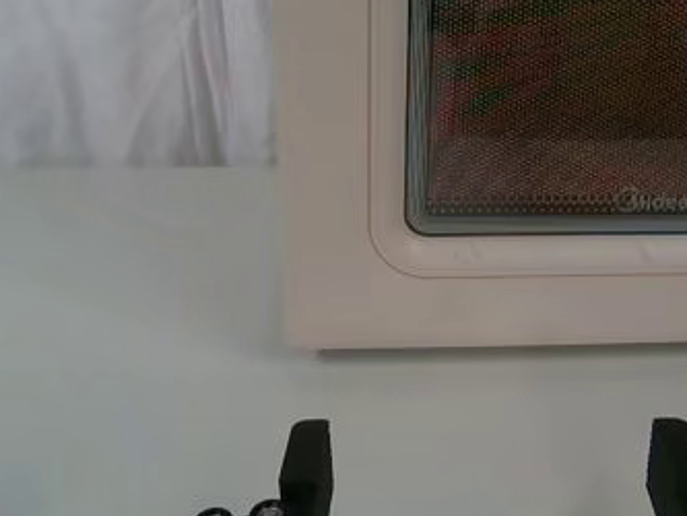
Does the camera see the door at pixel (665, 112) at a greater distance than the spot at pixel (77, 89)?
no

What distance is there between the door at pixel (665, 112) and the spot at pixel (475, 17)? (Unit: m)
0.095 m

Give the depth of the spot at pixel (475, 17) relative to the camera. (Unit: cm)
31.3 cm

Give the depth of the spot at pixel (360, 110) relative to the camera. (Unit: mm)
326 mm

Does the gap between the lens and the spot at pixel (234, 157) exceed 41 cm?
yes

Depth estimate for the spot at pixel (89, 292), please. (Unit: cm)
47.7 cm

